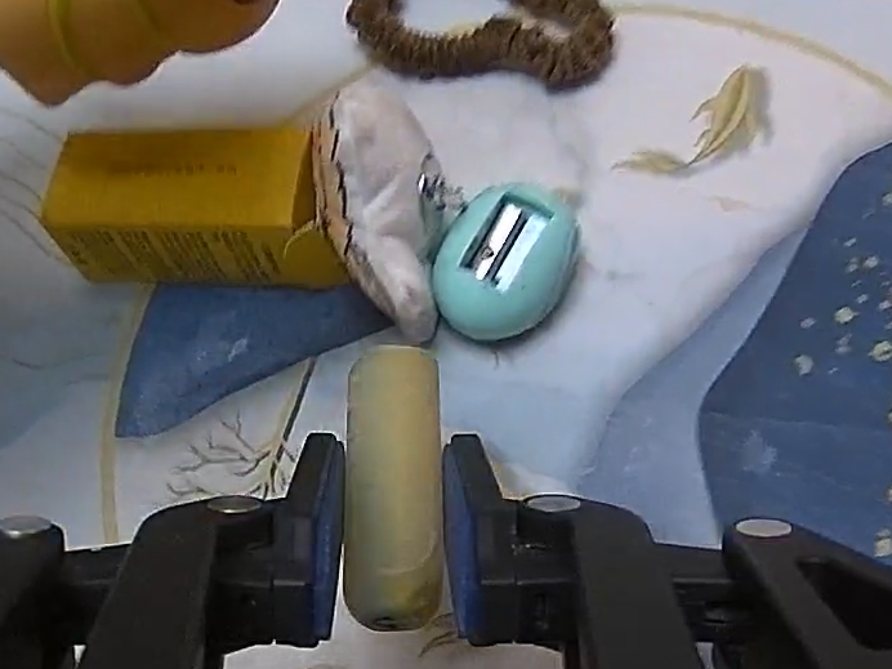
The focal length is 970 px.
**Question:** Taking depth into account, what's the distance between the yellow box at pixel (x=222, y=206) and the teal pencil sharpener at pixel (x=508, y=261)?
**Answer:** about 6.8cm

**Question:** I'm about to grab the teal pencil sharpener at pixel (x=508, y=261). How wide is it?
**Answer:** about 3.1cm

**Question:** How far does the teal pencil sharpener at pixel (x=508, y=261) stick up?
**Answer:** about 2.1cm

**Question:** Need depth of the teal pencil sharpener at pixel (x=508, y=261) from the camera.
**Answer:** about 22.1cm

